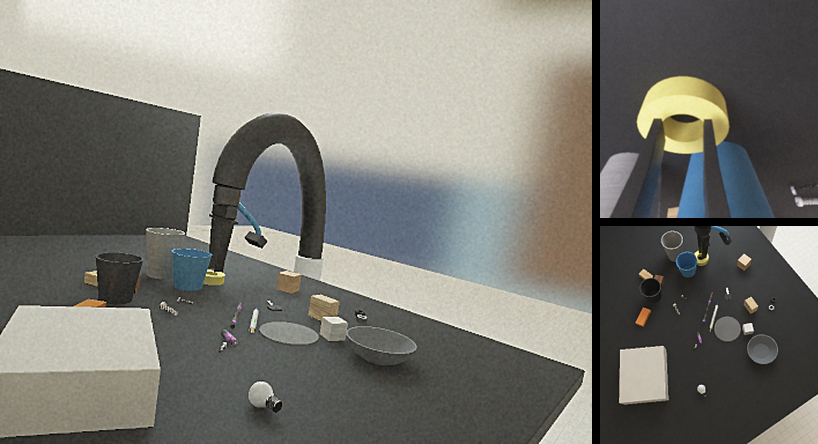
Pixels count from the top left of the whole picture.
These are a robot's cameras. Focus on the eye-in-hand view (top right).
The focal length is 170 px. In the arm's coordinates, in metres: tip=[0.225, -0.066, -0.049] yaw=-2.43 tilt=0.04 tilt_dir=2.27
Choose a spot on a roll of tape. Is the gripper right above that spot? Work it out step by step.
Roll of tape: at (686, 102)
Where the gripper would land: (686, 102)
Gap right in the picture ≈ 0.002 m
Gap up in the picture ≈ 0.018 m
Picture right, in the arm's axes = (cos(yaw), sin(yaw)) = (cos(-2.43), sin(-2.43)) = (-0.757, -0.653)
Picture up, in the arm's axes = (-sin(yaw), cos(yaw)) = (0.653, -0.757)
Move = gap right × picture right + gap up × picture up = 0.002 × (-0.757, -0.653) + 0.018 × (0.653, -0.757) = (0.010, -0.015) m
Target = tip + move = (0.225, -0.066) + (0.010, -0.015) = (0.235, -0.081) m
Distance to move = √(0.010² + (-0.015)²) = 0.018 m
Lined up (within 0.02 m)? 0.018 < 0.02, so yes
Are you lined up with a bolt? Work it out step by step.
Bolt: at (801, 187)
Where the gripper would land: (686, 102)
Gap right in the picture ≈ 0.140 m
Gap up in the picture ≈ -0.139 m
Picture right, in the arm's axes = (cos(yaw), sin(yaw)) = (cos(-2.43), sin(-2.43)) = (-0.757, -0.653)
Picture up, in the arm's axes = (-sin(yaw), cos(yaw)) = (0.653, -0.757)
Move = gap right × picture right + gap up × picture up = 0.140 × (-0.757, -0.653) + (-0.139) × (0.653, -0.757) = (-0.197, 0.014) m
Target = tip + move = (0.225, -0.066) + (-0.197, 0.014) = (0.028, -0.052) m
Distance to move = √((-0.197)² + 0.014²) = 0.197 m
Lined up (within 0.02 m)? 0.197 ≥ 0.02, so no
